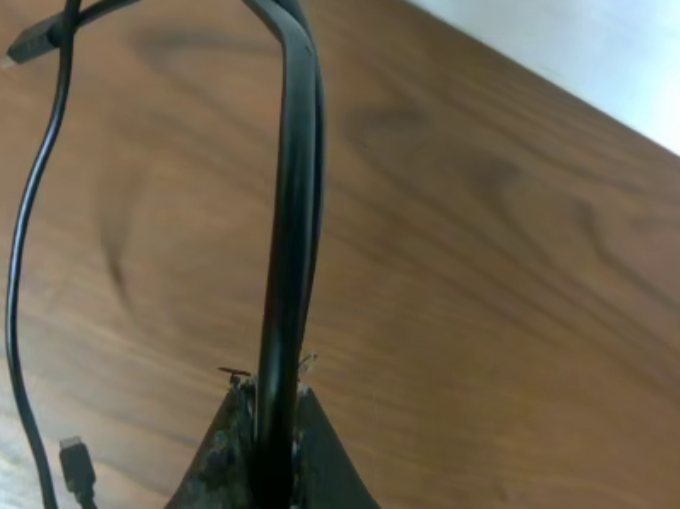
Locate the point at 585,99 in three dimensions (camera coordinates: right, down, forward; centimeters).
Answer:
(16.3, -10.5, 39.5)

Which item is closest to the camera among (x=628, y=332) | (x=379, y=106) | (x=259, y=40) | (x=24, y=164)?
(x=24, y=164)

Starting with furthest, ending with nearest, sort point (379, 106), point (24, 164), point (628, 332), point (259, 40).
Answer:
point (628, 332)
point (379, 106)
point (259, 40)
point (24, 164)

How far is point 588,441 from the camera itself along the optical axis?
1.289ft

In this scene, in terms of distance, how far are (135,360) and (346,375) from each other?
12.5cm

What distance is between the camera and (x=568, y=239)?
0.393m

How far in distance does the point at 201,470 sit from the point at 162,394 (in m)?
0.260

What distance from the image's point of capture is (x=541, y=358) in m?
0.383

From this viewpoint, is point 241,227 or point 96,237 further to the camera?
point 241,227

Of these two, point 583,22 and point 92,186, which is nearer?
point 92,186

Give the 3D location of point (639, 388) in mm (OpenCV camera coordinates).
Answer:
(199, 90, 407)

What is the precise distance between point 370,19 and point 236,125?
4.42 inches

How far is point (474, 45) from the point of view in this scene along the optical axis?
375 mm

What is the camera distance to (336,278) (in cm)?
34.0

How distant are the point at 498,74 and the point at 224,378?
0.867 feet

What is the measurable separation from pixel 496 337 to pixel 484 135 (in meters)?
0.131

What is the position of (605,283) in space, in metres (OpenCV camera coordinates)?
(0.176, 0.019, 0.401)

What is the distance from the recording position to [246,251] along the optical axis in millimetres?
323

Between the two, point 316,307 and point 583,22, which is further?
point 583,22

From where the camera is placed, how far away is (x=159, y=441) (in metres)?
0.303

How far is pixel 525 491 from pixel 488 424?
50 mm

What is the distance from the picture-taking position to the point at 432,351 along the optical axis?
1.177ft

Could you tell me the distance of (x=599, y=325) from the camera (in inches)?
15.68
